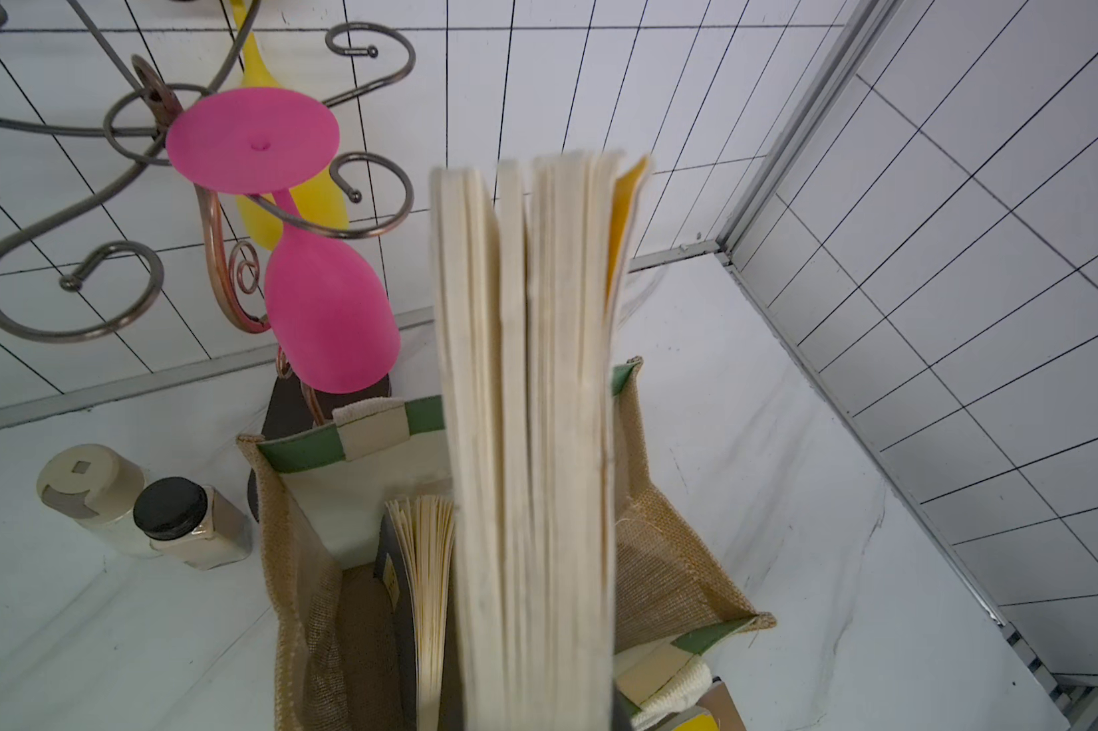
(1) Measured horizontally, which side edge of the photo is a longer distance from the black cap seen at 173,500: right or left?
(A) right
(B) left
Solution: A
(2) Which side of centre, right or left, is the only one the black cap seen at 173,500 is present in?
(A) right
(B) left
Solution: B
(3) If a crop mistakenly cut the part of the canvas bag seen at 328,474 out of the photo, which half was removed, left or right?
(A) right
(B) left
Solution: B
